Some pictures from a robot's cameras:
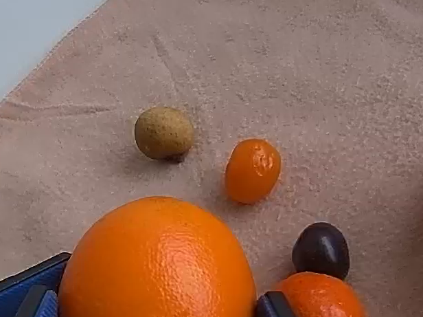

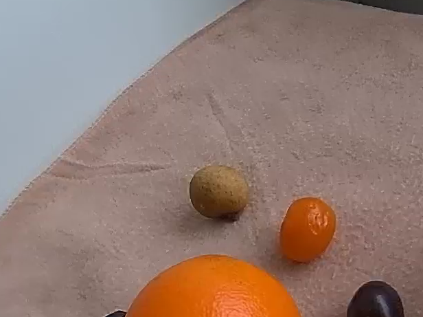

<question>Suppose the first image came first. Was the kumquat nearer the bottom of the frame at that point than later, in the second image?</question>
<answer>no</answer>
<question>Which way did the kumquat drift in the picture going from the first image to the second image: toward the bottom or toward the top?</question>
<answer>toward the bottom</answer>
